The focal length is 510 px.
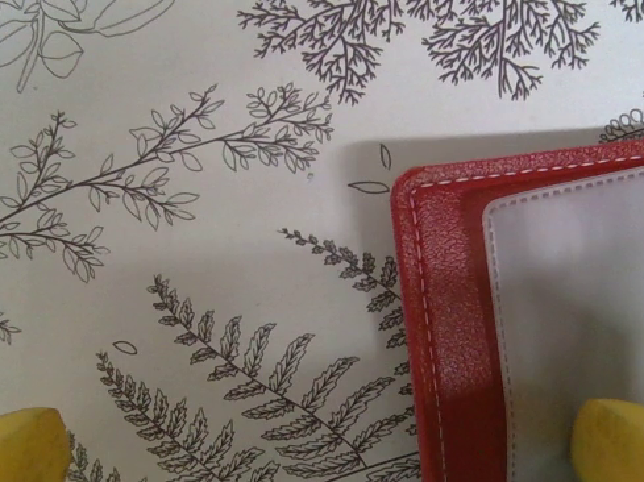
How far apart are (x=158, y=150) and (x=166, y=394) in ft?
0.164

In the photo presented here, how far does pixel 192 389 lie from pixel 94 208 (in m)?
0.043

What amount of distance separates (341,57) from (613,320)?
0.232ft

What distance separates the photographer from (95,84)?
0.344ft

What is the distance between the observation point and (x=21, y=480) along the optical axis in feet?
0.262

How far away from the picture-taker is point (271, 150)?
4.05 inches

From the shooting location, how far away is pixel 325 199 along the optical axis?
10.2 centimetres

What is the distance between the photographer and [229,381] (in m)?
0.104

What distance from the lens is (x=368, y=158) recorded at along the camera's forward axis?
10.2 cm

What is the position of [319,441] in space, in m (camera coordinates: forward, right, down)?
(0.103, -0.001, 0.040)

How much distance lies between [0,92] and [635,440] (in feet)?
0.440

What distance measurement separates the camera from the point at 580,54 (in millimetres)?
99

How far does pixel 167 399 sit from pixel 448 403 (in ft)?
0.183

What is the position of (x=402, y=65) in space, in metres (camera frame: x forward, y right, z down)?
(0.101, 0.016, -0.035)

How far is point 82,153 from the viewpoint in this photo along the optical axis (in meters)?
0.105

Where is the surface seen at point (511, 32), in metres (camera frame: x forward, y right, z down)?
(0.100, 0.037, -0.041)

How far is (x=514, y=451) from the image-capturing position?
0.310 feet

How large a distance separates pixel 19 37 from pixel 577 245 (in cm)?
11.8
